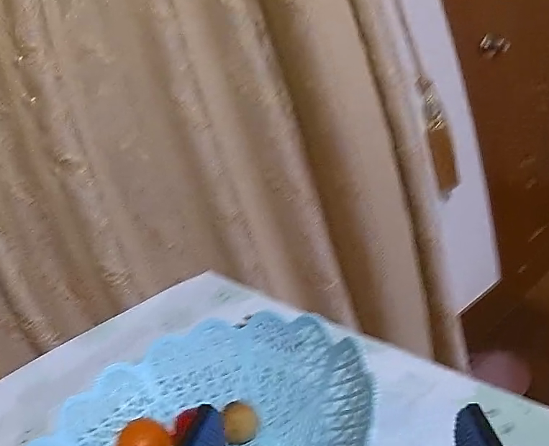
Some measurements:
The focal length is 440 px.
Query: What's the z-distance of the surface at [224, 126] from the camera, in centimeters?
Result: around 79.5cm
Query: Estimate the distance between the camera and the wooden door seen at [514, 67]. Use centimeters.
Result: around 139.4cm
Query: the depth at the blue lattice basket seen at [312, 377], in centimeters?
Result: around 24.0cm
